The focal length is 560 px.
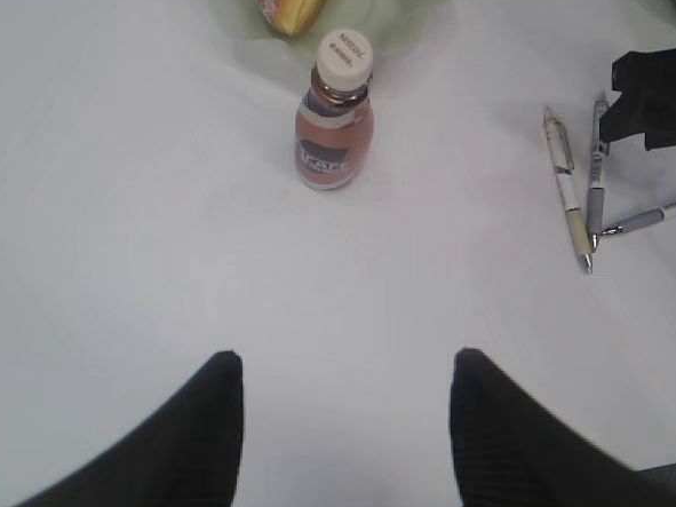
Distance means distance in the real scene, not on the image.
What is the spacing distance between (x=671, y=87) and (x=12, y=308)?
19.61 inches

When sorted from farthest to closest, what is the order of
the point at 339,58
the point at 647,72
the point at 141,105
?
the point at 141,105 > the point at 647,72 > the point at 339,58

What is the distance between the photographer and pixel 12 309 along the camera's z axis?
0.43 m

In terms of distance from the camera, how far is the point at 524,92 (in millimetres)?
505

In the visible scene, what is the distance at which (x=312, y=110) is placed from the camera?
363 mm

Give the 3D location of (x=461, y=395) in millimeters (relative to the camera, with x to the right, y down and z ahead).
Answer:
(24, 27, 110)

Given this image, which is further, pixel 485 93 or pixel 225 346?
pixel 485 93

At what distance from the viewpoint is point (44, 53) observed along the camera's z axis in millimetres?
479

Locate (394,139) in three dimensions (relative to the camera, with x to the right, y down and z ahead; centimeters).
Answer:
(4.9, -9.9, 48.6)

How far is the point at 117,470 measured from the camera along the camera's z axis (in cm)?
7.6

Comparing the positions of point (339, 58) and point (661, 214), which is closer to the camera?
point (339, 58)

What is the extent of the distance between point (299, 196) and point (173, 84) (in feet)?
0.48

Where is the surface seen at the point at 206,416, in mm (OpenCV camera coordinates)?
(-21, 26, 92)

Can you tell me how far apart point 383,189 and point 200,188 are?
0.15 m

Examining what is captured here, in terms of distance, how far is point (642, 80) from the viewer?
39.5cm

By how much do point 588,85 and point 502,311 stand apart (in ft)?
0.74

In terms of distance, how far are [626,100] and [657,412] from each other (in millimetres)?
246

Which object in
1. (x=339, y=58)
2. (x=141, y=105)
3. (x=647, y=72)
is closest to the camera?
(x=339, y=58)

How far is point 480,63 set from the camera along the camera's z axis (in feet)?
1.67

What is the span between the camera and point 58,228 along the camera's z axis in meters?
0.45

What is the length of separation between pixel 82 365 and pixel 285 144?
23.5 cm

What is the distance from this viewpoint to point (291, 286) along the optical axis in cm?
45.3

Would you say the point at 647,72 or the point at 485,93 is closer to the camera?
the point at 647,72
